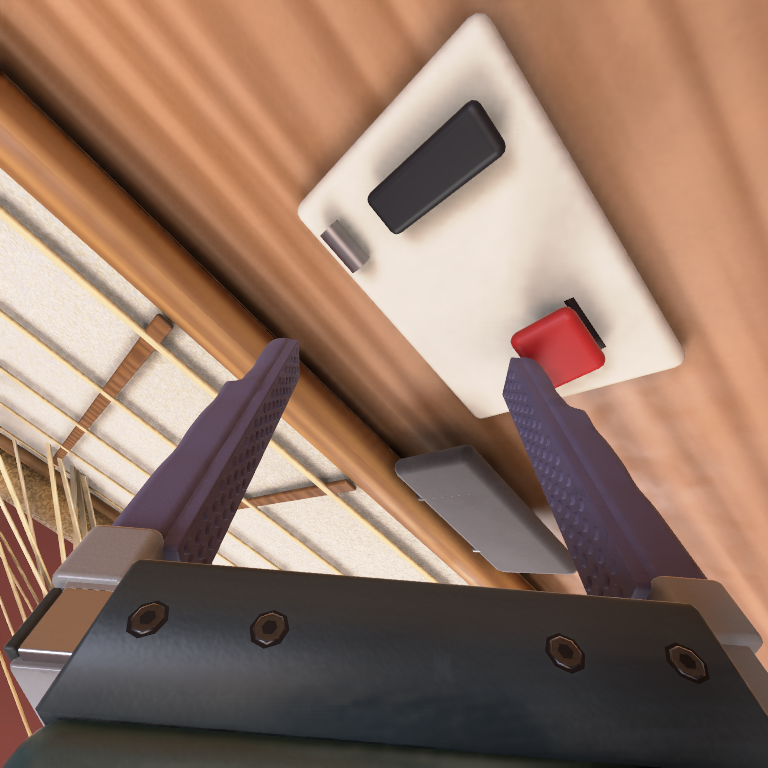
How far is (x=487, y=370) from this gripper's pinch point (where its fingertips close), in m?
0.054

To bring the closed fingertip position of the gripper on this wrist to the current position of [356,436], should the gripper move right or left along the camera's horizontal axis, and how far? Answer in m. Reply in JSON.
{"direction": "left", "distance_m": 0.024}

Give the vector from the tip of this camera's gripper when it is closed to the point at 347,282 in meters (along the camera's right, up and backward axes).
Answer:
(-0.025, 0.044, -0.043)

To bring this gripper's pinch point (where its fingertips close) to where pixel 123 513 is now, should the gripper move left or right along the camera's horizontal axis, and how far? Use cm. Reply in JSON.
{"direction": "left", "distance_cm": 5.7}

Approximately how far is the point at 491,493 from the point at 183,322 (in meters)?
0.186

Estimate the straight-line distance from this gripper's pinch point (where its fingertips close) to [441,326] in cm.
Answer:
3.8

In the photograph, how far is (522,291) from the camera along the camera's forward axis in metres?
0.166

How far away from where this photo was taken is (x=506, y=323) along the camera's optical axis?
179 millimetres

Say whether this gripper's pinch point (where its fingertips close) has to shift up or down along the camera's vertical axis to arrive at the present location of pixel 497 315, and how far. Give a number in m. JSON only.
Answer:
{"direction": "up", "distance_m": 0.022}

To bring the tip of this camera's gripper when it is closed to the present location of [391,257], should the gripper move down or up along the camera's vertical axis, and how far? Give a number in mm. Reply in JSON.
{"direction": "up", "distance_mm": 46}

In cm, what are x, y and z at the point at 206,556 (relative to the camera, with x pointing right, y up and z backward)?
(-3.7, -3.6, -8.9)

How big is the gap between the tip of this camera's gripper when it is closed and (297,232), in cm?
8.8

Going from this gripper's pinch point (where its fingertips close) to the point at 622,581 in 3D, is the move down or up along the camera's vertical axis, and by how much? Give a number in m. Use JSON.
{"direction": "down", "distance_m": 0.043}

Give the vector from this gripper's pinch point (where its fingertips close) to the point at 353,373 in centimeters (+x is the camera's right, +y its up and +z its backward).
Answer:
(-2.6, 0.0, -9.1)

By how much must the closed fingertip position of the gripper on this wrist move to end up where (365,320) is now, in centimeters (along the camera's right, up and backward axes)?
(-1.7, 2.7, -5.6)

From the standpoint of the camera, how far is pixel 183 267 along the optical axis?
0.701ft

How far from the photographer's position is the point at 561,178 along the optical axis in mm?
134

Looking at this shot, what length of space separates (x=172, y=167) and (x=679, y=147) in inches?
8.11

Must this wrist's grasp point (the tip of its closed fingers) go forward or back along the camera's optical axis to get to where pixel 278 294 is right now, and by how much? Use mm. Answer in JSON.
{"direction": "forward", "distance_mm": 69}

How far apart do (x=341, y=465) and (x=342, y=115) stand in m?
0.183
